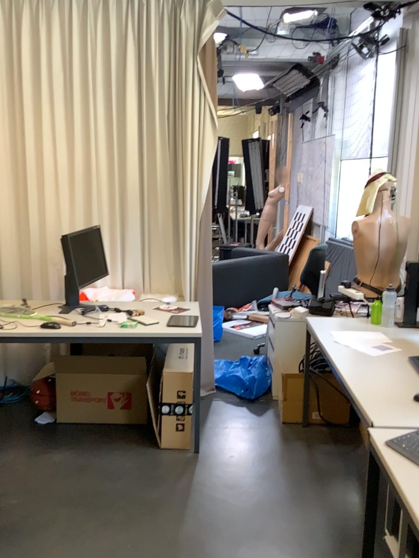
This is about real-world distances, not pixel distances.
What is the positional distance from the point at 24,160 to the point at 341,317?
2403 mm

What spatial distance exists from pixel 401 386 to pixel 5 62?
3.23 meters

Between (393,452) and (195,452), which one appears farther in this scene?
(195,452)

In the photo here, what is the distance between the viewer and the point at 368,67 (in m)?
4.88

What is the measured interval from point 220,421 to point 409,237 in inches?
67.7

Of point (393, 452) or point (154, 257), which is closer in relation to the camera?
point (393, 452)

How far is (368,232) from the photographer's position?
3.71 metres

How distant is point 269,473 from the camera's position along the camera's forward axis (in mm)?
3165

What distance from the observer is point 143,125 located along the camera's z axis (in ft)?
13.5

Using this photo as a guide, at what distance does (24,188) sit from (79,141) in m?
0.51

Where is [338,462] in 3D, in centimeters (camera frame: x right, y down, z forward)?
(72, 103, 328)

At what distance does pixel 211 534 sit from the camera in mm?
2630

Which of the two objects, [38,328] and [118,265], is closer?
[38,328]

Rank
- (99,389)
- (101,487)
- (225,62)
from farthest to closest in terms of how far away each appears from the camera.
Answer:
1. (225,62)
2. (99,389)
3. (101,487)

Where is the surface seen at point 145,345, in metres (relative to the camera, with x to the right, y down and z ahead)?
(-0.38, 0.39, 3.49)

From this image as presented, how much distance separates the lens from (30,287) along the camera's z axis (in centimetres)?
426

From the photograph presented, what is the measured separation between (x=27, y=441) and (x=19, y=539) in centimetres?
98

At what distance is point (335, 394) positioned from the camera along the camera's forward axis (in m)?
3.79

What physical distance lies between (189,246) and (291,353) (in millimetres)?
1072

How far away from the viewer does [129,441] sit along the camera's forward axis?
139 inches

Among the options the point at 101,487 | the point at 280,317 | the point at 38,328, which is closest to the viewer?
the point at 101,487

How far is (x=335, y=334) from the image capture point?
3.32 meters

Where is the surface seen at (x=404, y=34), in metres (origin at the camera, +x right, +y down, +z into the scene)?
(1.39, -1.74, 4.16)
